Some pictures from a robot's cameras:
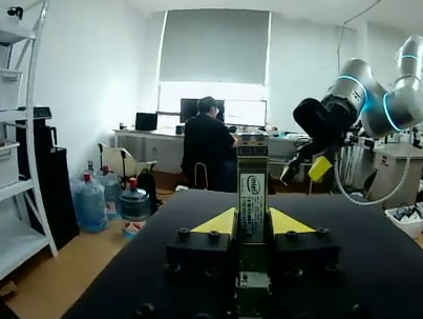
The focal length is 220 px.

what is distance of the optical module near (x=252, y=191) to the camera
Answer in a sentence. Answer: The optical module near (x=252, y=191) appears at a camera distance of 11 cm.
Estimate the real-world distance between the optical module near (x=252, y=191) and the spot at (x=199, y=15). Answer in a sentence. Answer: Measured in 3D, the distance from the optical module near (x=252, y=191) to the spot at (x=199, y=15) is 353 cm.
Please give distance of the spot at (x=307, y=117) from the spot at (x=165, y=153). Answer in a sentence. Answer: As the crow flies, the spot at (x=307, y=117) to the spot at (x=165, y=153) is 318 cm.
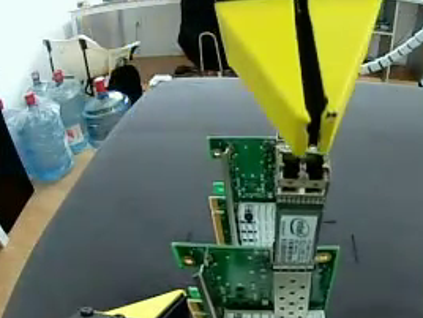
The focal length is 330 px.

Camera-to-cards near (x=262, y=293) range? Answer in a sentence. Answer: Measured from the camera, the cards near (x=262, y=293) are 14 cm away.
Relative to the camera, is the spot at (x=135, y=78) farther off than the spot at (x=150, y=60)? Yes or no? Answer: no
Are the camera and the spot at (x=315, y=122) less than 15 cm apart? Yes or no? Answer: yes
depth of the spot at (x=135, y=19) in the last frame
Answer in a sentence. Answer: Measured from the camera, the spot at (x=135, y=19) in the last frame is 308 cm away.
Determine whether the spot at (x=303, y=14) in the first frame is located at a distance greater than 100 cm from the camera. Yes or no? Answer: yes
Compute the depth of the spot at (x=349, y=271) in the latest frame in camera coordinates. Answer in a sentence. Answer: The distance between the lens and the spot at (x=349, y=271) in the latest frame is 27 cm.
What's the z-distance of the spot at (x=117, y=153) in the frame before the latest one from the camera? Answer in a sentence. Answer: The distance between the lens and the spot at (x=117, y=153) in the frame before the latest one is 204 cm.
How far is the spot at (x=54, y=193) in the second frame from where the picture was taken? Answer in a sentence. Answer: The camera depth at the spot at (x=54, y=193) in the second frame is 167 cm.
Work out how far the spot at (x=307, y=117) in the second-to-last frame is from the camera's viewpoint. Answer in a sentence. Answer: Measured from the camera, the spot at (x=307, y=117) in the second-to-last frame is 40 cm away.
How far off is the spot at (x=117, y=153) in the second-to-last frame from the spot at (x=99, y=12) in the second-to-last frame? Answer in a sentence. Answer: As the crow flies, the spot at (x=99, y=12) in the second-to-last frame to the spot at (x=117, y=153) in the second-to-last frame is 165 cm.
